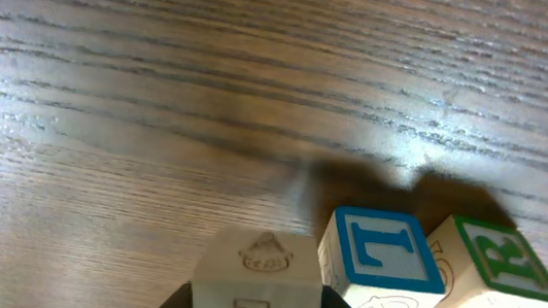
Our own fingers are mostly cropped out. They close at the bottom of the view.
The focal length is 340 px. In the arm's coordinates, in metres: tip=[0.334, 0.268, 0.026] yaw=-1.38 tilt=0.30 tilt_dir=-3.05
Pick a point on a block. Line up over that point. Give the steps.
Block: pixel (506, 295)
Spot straight below the gripper: (257, 213)
Error right in the image: about 0.073 m
Error up in the image: about 0.002 m
Image right, in the arm's axes = (cos(yaw), sin(yaw)) = (cos(-1.38), sin(-1.38)) = (0.190, -0.982)
Image up, in the arm's axes = (-sin(yaw), cos(yaw)) = (0.982, 0.190)
Move = error right * image right + error up * image up = 0.073 * (0.190, -0.982) + 0.002 * (0.982, 0.190) = (0.016, -0.071) m
Goal = tip + move = (0.334, 0.268) + (0.016, -0.071) = (0.350, 0.197) m
Length of the move = sqrt(0.016^2 + (-0.071)^2) = 0.073 m
Lined up to begin with (within 0.02 m)? 0.073 >= 0.02, so no
